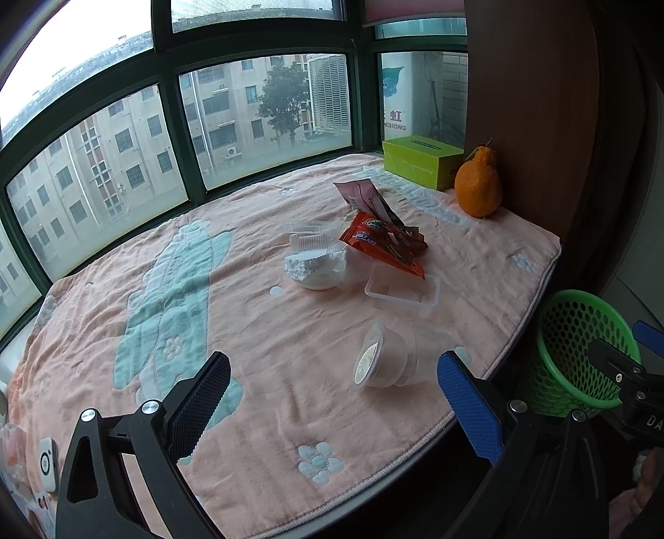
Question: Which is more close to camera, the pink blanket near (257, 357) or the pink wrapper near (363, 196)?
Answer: the pink blanket

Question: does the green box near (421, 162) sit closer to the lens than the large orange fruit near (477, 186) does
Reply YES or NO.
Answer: NO

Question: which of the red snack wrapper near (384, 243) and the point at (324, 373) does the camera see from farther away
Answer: the red snack wrapper near (384, 243)

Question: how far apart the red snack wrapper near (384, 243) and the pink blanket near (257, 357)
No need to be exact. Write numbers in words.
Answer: eight inches

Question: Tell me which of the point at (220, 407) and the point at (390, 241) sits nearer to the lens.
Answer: the point at (220, 407)

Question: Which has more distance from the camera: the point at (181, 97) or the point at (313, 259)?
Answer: the point at (181, 97)

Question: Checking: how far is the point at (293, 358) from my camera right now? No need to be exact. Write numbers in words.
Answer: eleven inches

